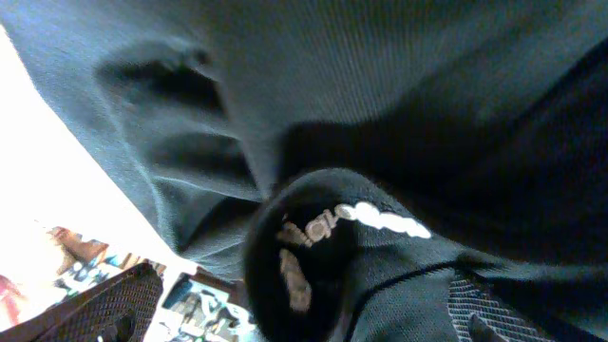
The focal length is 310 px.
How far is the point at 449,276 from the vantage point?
98mm

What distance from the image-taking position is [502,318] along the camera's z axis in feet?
0.24

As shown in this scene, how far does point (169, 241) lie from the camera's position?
5.97 inches

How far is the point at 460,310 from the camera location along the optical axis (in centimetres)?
9.1

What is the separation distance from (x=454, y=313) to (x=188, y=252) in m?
0.12

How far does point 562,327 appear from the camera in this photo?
61mm

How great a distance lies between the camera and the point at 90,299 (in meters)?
0.07

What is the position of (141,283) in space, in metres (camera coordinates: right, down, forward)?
(-0.046, 0.031, 0.086)

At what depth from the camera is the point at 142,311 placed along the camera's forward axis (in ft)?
0.29

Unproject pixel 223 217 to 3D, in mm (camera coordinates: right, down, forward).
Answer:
(-36, 20, 136)

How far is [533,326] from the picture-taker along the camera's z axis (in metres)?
0.06

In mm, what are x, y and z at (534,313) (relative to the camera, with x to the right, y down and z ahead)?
(49, 31, 66)

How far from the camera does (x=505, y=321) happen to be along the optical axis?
0.07m
